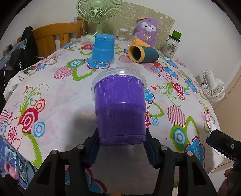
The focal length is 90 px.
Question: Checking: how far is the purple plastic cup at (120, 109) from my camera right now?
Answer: 8.5 cm

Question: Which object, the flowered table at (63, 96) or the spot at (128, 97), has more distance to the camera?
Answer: the flowered table at (63, 96)

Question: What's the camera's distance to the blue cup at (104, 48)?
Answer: 20.1 cm

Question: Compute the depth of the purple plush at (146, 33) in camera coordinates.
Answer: 40.1 cm

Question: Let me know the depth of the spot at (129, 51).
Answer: 28.5 cm

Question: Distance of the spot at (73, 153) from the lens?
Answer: 6.4 cm

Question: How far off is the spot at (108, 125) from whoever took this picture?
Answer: 8.3 cm

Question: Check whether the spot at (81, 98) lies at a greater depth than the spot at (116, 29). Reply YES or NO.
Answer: NO

